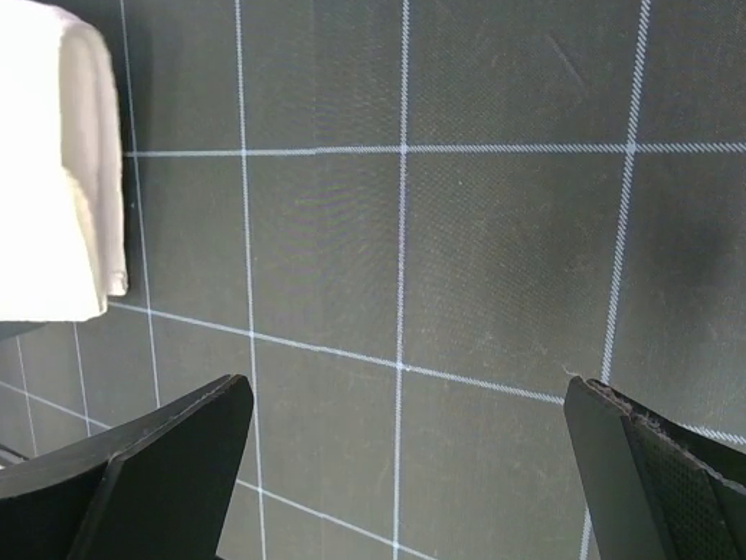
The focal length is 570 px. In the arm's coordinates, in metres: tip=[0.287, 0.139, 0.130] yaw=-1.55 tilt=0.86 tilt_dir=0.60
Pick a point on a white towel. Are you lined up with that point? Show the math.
White towel: pixel (38, 202)
Where the gripper would land if lowered vertically: (553, 322)
Gap right in the picture ≈ -0.294 m
Gap up in the picture ≈ 0.053 m
Picture right, in the arm's axes = (cos(yaw), sin(yaw)) = (cos(-1.55), sin(-1.55)) = (0.021, -1.000)
Picture up, in the arm's axes = (-sin(yaw), cos(yaw)) = (1.000, 0.021)
Move = gap right × picture right + gap up × picture up = -0.294 × (0.021, -1.000) + 0.053 × (1.000, 0.021) = (0.047, 0.295) m
Target = tip + move = (0.287, 0.139) + (0.047, 0.295) = (0.334, 0.434) m
Length of the move = √(0.047² + 0.295²) = 0.299 m
Lined up (within 0.02 m)? 0.299 ≥ 0.02, so no
